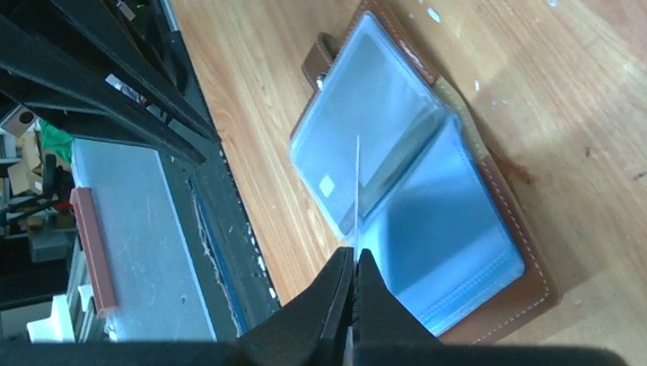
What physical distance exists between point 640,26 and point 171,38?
0.402 metres

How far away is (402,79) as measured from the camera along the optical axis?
0.662 ft

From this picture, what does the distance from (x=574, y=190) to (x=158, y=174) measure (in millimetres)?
442

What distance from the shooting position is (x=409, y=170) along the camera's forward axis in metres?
0.204

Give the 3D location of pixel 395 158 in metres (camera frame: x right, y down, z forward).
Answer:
(0.032, -0.010, 0.208)

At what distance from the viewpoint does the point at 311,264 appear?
0.297m

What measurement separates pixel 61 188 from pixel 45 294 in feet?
4.617

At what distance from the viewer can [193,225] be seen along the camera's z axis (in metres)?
0.443

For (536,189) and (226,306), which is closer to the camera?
(536,189)

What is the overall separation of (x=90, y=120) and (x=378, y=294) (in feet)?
0.592

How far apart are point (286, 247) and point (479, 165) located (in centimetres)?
17.4

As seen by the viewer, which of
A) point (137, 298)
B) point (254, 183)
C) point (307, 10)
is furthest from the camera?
point (137, 298)

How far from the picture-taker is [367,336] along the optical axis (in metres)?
0.080

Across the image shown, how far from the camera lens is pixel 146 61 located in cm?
20.0

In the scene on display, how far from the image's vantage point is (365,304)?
9.5 cm

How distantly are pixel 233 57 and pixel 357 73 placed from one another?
0.544 ft

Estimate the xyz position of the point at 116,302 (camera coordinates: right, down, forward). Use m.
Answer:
(-0.298, 0.174, 0.735)

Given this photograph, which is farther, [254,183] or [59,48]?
[254,183]

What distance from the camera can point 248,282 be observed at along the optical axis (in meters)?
0.371

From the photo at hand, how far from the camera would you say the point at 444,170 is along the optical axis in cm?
18.5

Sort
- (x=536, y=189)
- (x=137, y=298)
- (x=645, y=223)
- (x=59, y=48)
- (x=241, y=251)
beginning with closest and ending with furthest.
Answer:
1. (x=645, y=223)
2. (x=536, y=189)
3. (x=59, y=48)
4. (x=241, y=251)
5. (x=137, y=298)

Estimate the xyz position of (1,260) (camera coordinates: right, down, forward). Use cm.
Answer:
(-269.0, 65.5, 435.2)

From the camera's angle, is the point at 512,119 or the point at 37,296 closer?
the point at 512,119
